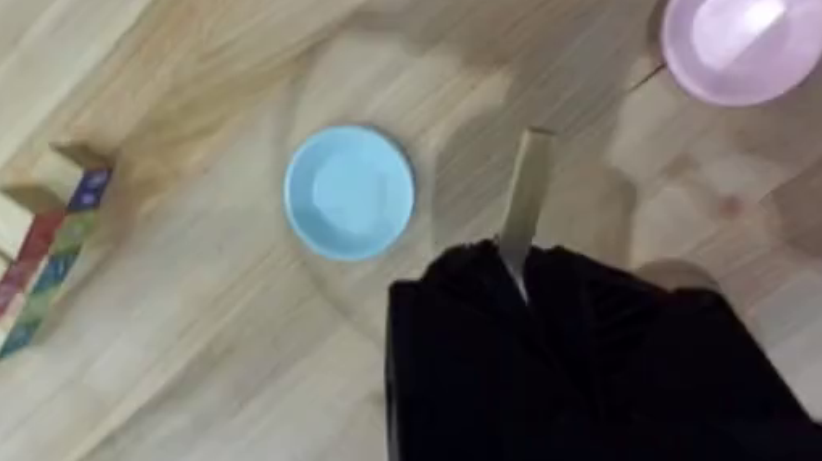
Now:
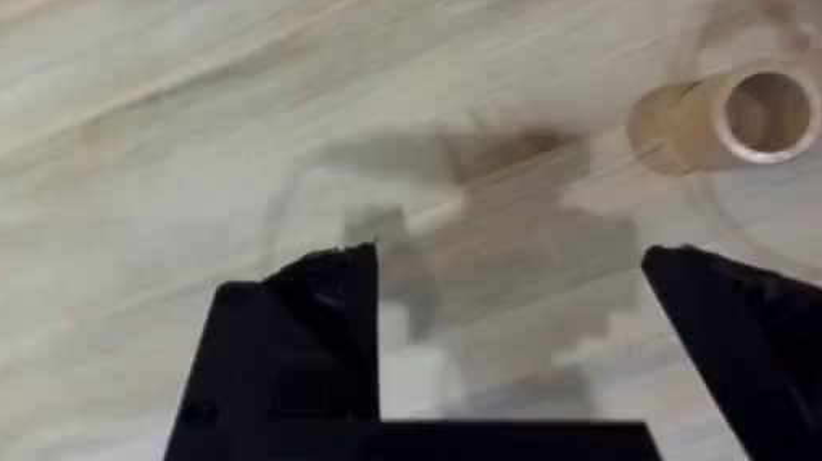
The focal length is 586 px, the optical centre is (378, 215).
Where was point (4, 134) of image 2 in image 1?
out of view
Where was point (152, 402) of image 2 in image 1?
out of view
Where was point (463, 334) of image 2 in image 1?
out of view
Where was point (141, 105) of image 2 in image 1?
[101, 447]
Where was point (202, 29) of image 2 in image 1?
[126, 363]
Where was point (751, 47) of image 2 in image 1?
[675, 223]
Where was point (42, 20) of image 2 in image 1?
out of view
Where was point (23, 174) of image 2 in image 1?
out of view
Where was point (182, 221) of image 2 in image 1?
out of view
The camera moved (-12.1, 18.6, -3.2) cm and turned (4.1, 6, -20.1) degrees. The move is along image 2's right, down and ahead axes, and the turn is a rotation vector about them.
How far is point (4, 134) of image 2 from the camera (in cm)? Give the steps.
Match in image 1: out of view, so can't triangulate
Depth by eye ≈ 42.7 cm
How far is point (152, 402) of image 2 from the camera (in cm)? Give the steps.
Match in image 1: out of view, so can't triangulate
Depth by eye ≈ 41.9 cm
